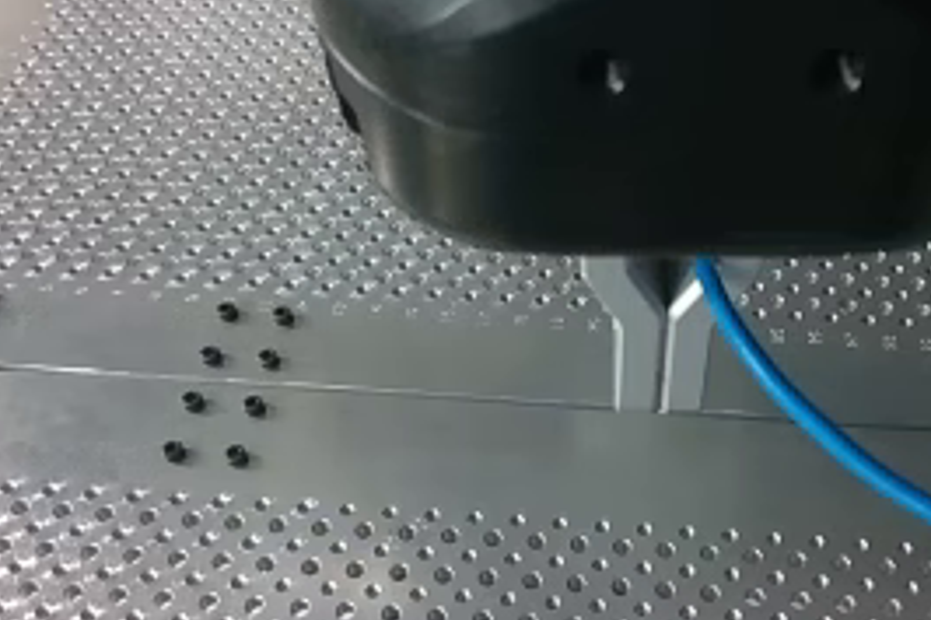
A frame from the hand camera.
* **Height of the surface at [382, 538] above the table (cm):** 0
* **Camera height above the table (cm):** 44
